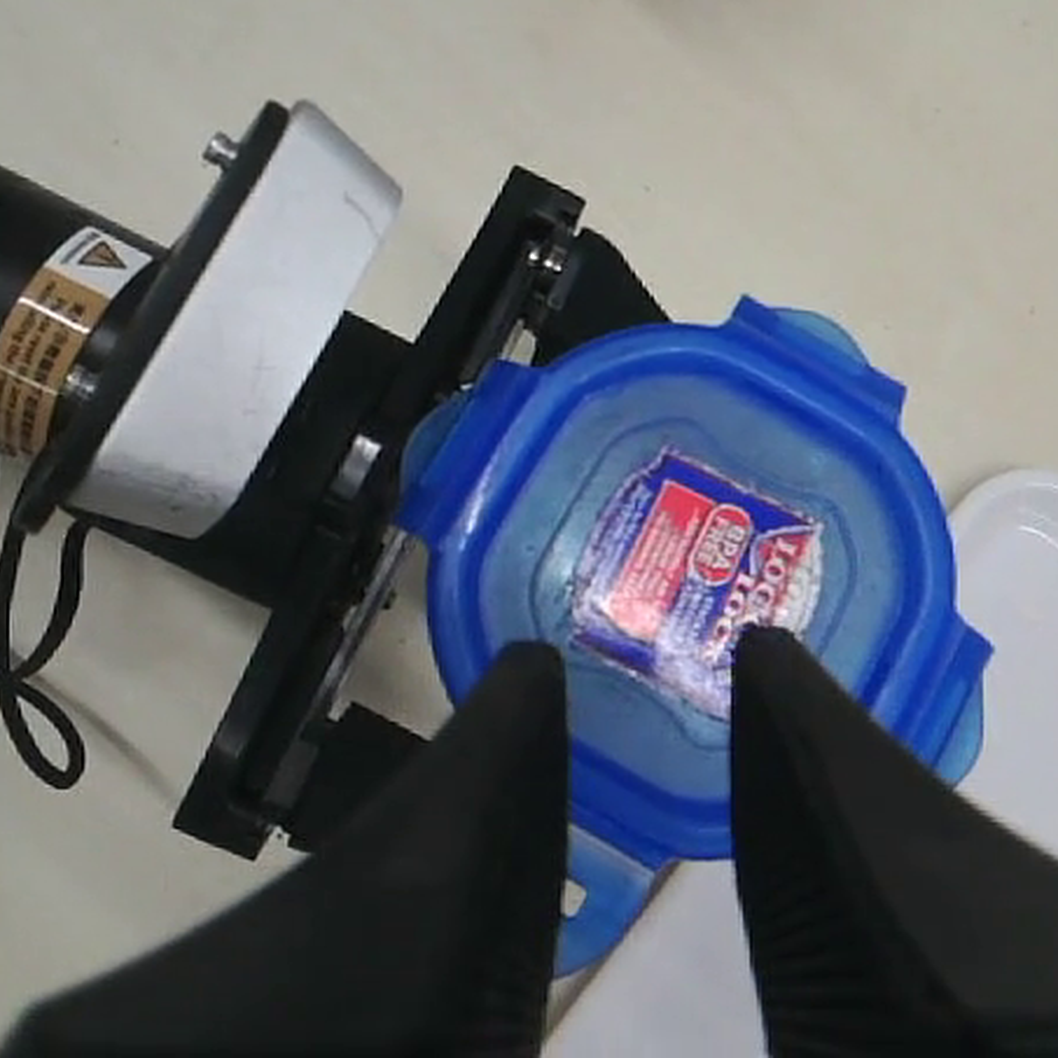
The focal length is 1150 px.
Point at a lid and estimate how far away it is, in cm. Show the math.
Position in the image: (648, 496)
Edges: (439, 666), (941, 502)
Apparent span = sqrt((941 - 439)^2 + (666 - 502)^2) = 528 px
Physical span ≈ 8.6 cm
Depth = focal length * physical span / apparent span = 1150 * 8.6 / 528 = 18.7 cm
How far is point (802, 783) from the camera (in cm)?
8.5
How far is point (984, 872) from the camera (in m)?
0.071
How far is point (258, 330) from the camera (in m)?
0.179
